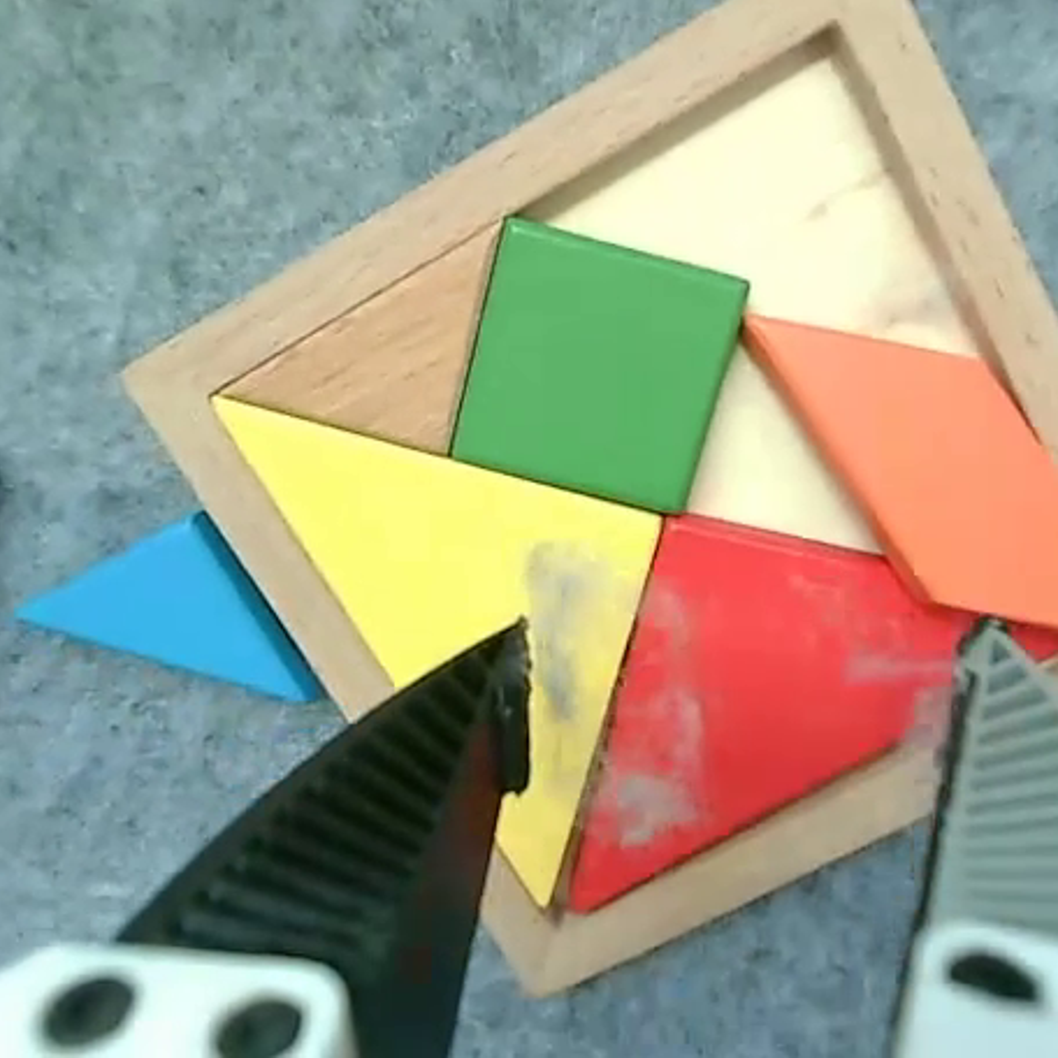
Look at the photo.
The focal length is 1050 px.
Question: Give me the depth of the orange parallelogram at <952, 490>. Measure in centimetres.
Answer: I'd say 15.1 cm.

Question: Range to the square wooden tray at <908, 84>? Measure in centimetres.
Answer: About 14.0 cm.

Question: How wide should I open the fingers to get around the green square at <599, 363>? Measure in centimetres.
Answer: I'd estimate 3.5 cm.

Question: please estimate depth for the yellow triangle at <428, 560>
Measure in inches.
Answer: 6.2 in, roughly.

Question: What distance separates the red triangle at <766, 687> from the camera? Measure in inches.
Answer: Estimated at 6.2 in.

